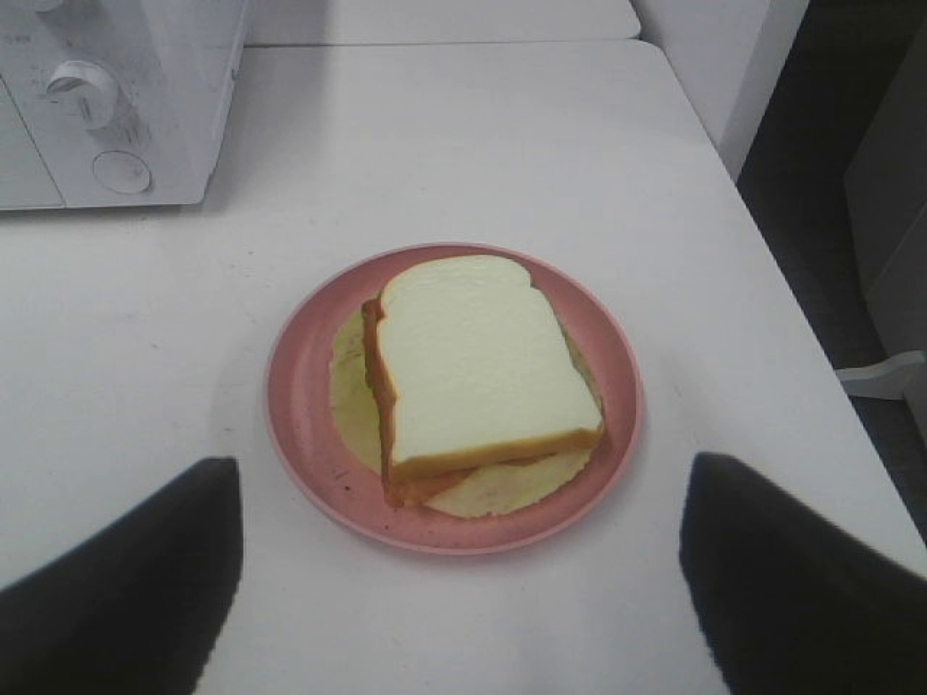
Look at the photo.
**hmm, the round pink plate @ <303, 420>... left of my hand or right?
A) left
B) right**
A

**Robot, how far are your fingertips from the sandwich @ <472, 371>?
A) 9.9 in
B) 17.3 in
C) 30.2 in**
A

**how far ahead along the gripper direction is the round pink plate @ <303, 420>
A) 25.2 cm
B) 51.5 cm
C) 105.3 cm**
A

